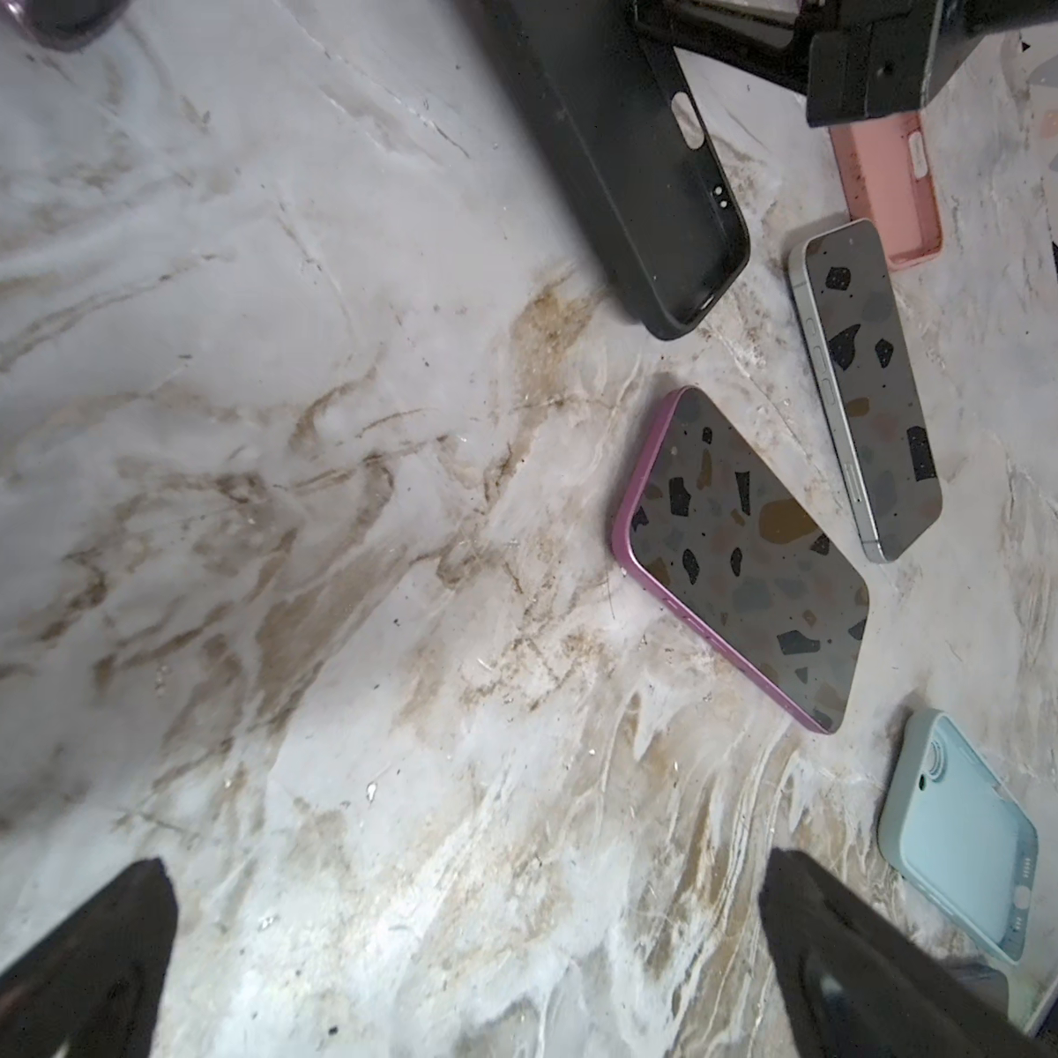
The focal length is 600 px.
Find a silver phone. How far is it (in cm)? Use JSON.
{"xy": [838, 270], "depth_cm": 27.3}
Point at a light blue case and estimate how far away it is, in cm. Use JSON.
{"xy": [956, 835], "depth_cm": 30.9}
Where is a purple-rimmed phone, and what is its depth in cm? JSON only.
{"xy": [721, 545], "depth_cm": 22.1}
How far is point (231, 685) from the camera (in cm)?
14.3
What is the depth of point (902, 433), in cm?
29.5
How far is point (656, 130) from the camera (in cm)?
21.2
